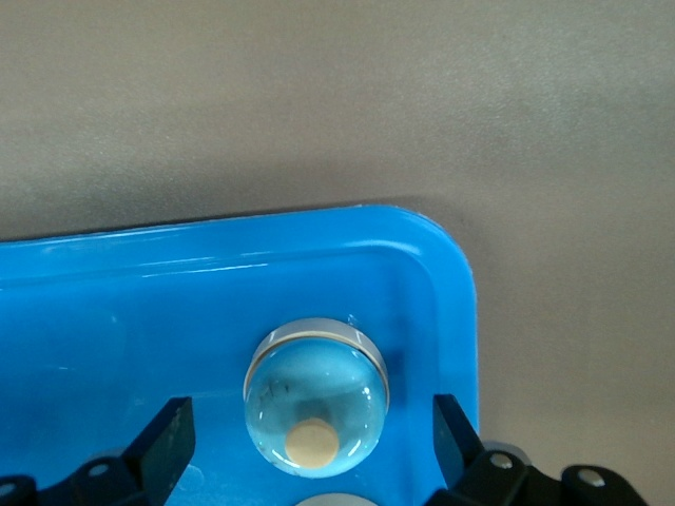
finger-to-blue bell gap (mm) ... 15
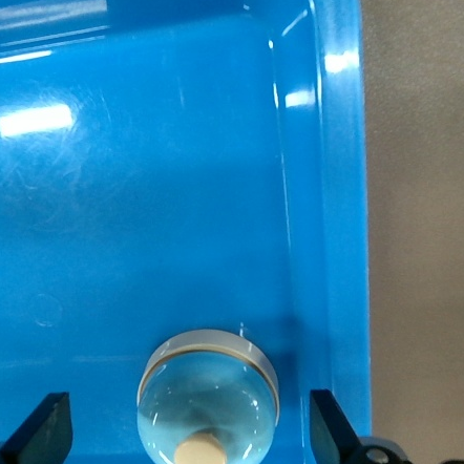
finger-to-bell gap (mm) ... 12
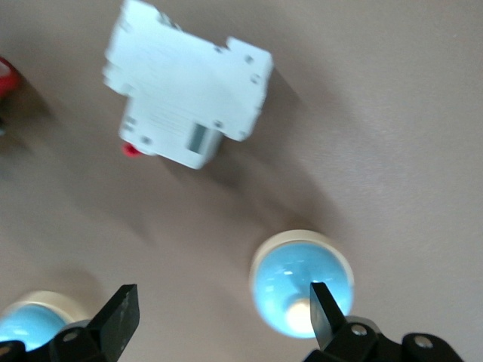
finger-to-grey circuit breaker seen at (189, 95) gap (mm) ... 106
